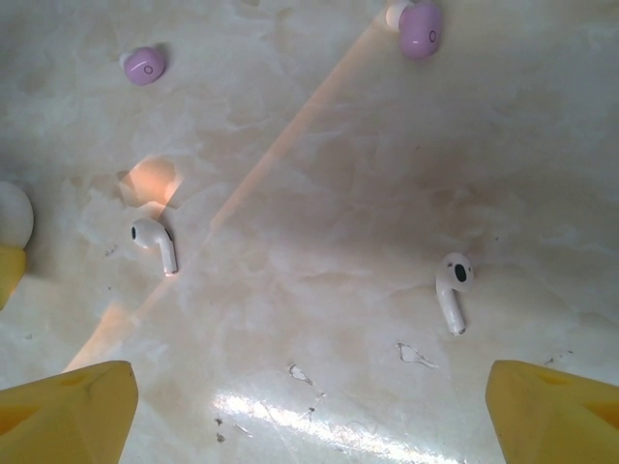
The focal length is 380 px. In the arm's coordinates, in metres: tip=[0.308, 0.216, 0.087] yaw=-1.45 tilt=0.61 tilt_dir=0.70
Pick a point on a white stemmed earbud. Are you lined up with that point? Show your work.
White stemmed earbud: at (156, 243)
Where the gripper would land, going straight down: (373, 325)
Error right in the image ≈ -0.115 m
Error up in the image ≈ 0.037 m
Image right, in the arm's axes = (cos(yaw), sin(yaw)) = (cos(-1.45), sin(-1.45)) = (0.121, -0.993)
Image up, in the arm's axes = (-sin(yaw), cos(yaw)) = (0.993, 0.121)
Move = error right × image right + error up × image up = -0.115 × (0.121, -0.993) + 0.037 × (0.993, 0.121) = (0.023, 0.119) m
New position = tip + move = (0.308, 0.216) + (0.023, 0.119) = (0.331, 0.335) m
Length of the move = √(0.023² + 0.119²) = 0.121 m
Lined up (within 0.02 m)? 0.121 ≥ 0.02, so no
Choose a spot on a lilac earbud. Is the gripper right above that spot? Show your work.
Lilac earbud: at (146, 66)
Where the gripper would land, going straight down: (373, 325)
Error right in the image ≈ -0.114 m
Error up in the image ≈ 0.129 m
Image right, in the arm's axes = (cos(yaw), sin(yaw)) = (cos(-1.45), sin(-1.45)) = (0.121, -0.993)
Image up, in the arm's axes = (-sin(yaw), cos(yaw)) = (0.993, 0.121)
Move = error right × image right + error up × image up = -0.114 × (0.121, -0.993) + 0.129 × (0.993, 0.121) = (0.114, 0.129) m
New position = tip + move = (0.308, 0.216) + (0.114, 0.129) = (0.422, 0.345) m
Length of the move = √(0.114² + 0.129²) = 0.172 m
Lined up (within 0.02 m)? 0.172 ≥ 0.02, so no
